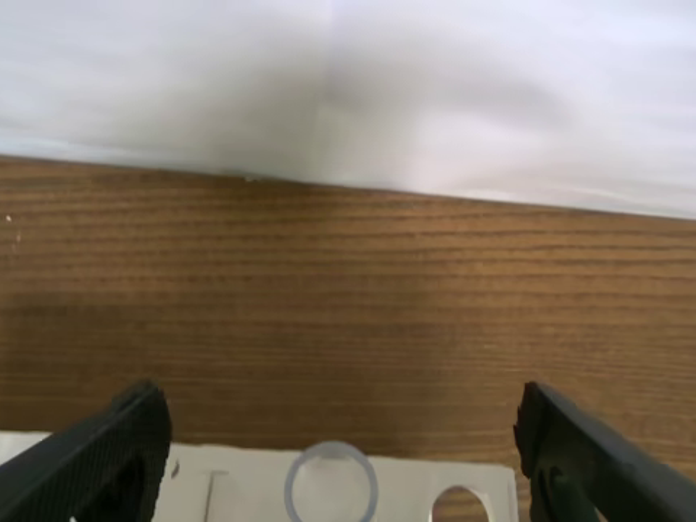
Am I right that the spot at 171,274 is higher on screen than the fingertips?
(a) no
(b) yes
b
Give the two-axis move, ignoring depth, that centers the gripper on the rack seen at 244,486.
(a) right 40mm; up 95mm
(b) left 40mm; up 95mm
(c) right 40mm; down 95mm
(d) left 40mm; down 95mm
d
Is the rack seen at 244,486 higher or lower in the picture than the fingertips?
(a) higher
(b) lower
b
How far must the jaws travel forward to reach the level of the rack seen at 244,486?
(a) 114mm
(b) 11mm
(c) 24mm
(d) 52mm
d
